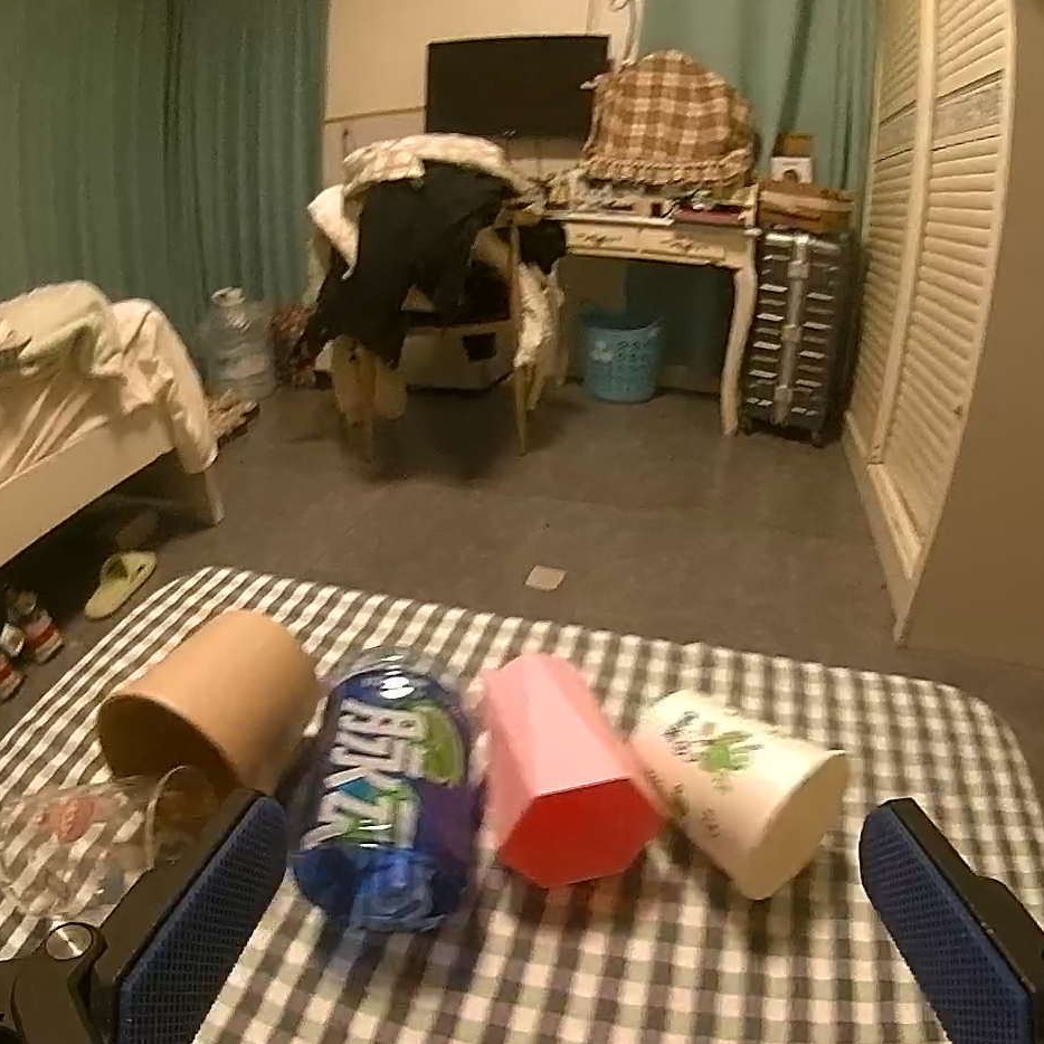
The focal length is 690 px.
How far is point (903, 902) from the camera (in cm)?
9.0
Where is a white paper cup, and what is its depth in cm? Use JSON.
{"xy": [740, 781], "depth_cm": 25.0}
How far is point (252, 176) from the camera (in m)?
2.594
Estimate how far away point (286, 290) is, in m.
2.880
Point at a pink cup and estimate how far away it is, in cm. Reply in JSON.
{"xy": [561, 787], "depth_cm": 24.2}
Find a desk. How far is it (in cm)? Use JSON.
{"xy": [656, 239], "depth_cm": 197.1}
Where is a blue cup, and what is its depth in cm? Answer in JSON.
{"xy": [388, 798], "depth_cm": 22.9}
